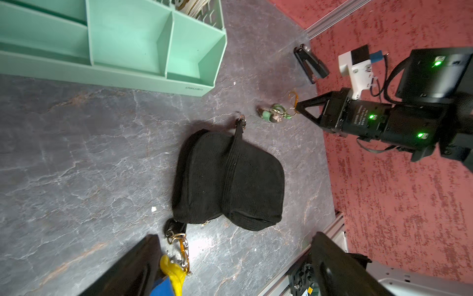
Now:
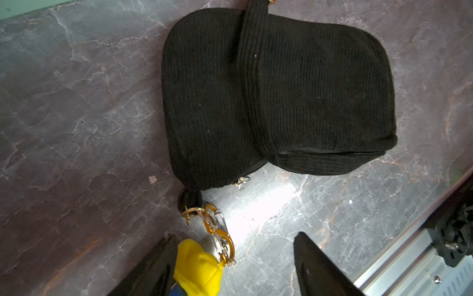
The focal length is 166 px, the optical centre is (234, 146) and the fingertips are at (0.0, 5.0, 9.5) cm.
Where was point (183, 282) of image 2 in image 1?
[171, 275]
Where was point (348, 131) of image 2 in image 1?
[262, 208]
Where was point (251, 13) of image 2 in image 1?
[236, 140]
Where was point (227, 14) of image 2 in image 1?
[225, 135]
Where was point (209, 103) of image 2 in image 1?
[205, 175]
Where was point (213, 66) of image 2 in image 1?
[212, 158]
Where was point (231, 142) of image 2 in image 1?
[209, 199]
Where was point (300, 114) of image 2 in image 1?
[243, 192]
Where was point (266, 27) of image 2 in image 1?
[240, 147]
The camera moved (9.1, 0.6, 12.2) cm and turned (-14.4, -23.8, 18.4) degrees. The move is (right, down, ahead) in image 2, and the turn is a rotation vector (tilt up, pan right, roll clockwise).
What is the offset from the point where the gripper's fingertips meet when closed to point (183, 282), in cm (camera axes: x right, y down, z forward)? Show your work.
In image 1: (171, 275)
Lens distortion: small
Corrected for the turn = (171, 275) rotated by (14.4, 23.8, -18.4) degrees = (276, 217)
Disparity in x = 276 - 183 = 93 px
Pixels from centre = 276 - 234 = 42 px
Depth = (focal length * move right - pixels from centre * move ahead) / disparity = (166 * 9.1 - 42 * 12.2) / 93 = (1510.6 - 512.4) / 93 = 998.2 / 93 = 10.7 cm
Right of the camera ~ -3.3 cm
Down from the camera ~ 8.2 cm
From the fingertips = (right, down, depth) - fingertips = (-3.3, 8.2, 10.7) - (0.0, 5.0, 9.5) = (-3.3, 3.2, 1.2) cm
Between the fingers? no
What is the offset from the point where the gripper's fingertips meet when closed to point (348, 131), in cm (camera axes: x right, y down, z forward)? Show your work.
In image 1: (262, 208)
Lens distortion: small, but non-square pixels can throw off triangulation
Depth by eye ~ 17.7 cm
Right of the camera = (x - centre x) * depth / focal length = (348 - 234) * 17.7 / 166 = 12.2 cm
Down from the camera = (y - centre y) * depth / focal length = (131 - 146) * 17.7 / 166 = -1.6 cm
From the fingertips = (right, down, depth) - fingertips = (12.2, -1.6, 17.7) - (0.0, 5.0, 9.5) = (12.2, -6.6, 8.2) cm
Between the fingers? no
